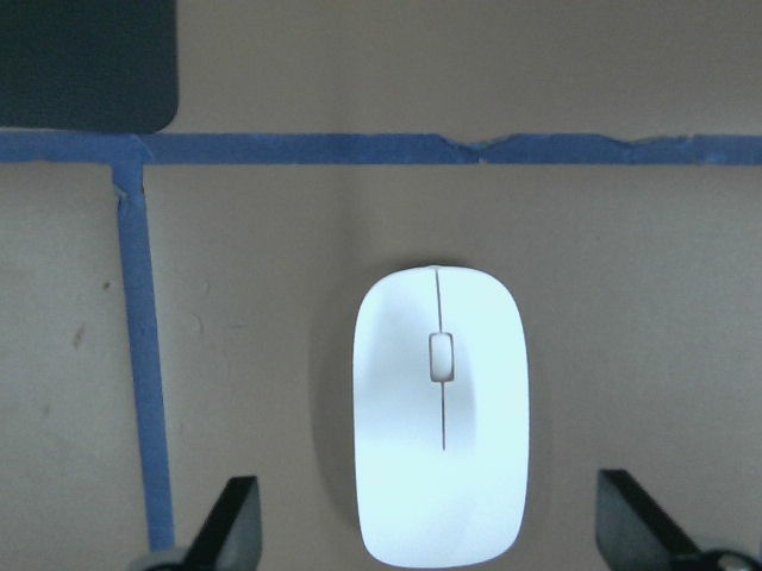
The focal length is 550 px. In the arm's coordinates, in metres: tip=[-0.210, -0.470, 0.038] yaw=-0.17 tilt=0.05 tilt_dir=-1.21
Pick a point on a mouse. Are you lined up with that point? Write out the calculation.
Mouse: pixel (441, 374)
Where the gripper would land: (417, 452)
Gap right in the image: about 0.008 m
Gap up in the image: about 0.027 m
Image right, in the arm's axes = (cos(yaw), sin(yaw)) = (cos(-0.17), sin(-0.17)) = (0.986, -0.169)
Image up, in the arm's axes = (-sin(yaw), cos(yaw)) = (0.169, 0.986)
Move = gap right * image right + gap up * image up = 0.008 * (0.986, -0.169) + 0.027 * (0.169, 0.986) = (0.012, 0.025) m
New position = tip + move = (-0.210, -0.470) + (0.012, 0.025) = (-0.198, -0.445) m
Length of the move = sqrt(0.012^2 + 0.025^2) = 0.028 m
Lined up (within 0.02 m)? 0.028 >= 0.02, so no
